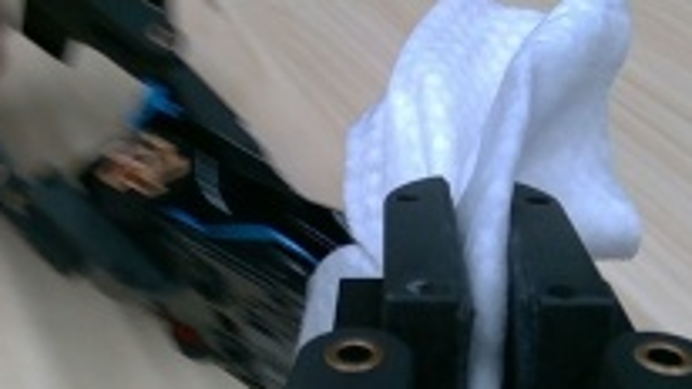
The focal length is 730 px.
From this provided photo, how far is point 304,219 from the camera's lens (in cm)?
16.5

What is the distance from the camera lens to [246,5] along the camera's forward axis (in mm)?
330

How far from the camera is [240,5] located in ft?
1.085

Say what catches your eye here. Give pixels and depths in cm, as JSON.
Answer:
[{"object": "crumpled white wipe", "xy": [522, 85], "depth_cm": 11.5}]

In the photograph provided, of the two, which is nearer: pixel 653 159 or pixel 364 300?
pixel 364 300

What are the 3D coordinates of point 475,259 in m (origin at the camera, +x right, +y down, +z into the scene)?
(0.016, 0.008, 0.091)

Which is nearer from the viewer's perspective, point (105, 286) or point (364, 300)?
point (364, 300)

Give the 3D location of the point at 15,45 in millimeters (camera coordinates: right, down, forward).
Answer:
(-138, -63, 312)

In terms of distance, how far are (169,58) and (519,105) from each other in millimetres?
105

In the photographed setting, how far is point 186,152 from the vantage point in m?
0.175

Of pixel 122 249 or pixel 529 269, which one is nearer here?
pixel 529 269

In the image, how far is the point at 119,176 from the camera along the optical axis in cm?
16.7

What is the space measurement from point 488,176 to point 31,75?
0.246 metres

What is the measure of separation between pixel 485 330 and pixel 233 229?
3.48 inches

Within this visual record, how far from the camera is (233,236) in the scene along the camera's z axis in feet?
0.535

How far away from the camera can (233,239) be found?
163 millimetres

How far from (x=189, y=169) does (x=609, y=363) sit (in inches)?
4.88

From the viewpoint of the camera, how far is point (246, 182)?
0.173 meters
